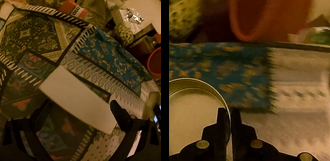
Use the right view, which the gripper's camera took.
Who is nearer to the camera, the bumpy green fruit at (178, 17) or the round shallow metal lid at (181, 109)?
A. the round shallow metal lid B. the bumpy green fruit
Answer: A
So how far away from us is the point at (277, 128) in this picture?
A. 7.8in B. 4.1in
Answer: A
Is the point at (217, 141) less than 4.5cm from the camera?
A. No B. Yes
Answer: A
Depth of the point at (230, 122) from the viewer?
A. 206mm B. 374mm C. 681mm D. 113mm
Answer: D
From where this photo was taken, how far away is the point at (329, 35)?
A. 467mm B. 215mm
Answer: A
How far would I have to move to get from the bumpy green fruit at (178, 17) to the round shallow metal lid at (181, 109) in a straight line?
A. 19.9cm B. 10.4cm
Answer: A
